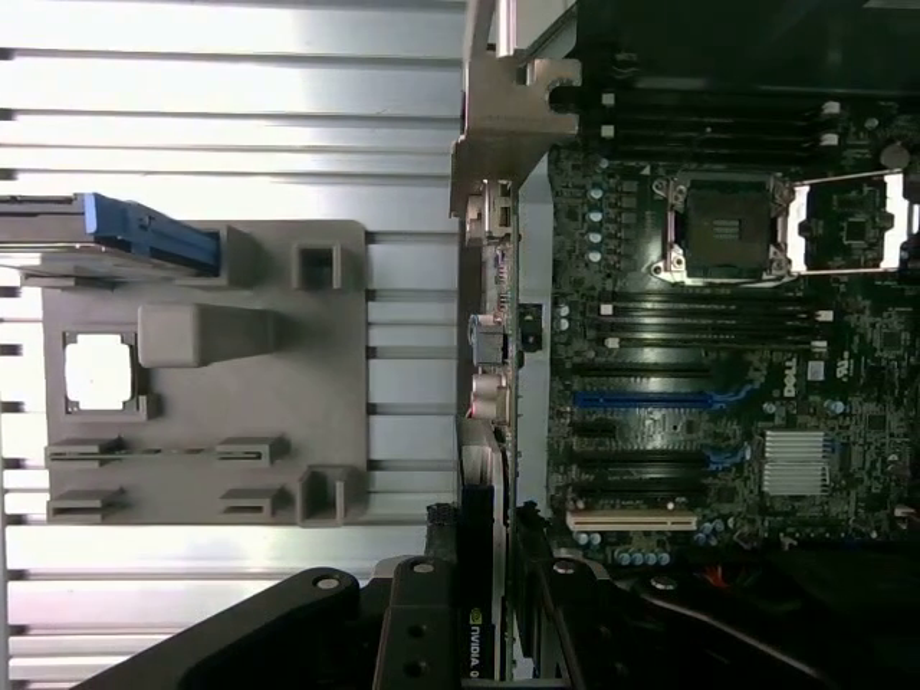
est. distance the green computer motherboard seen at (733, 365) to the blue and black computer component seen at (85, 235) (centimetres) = 38
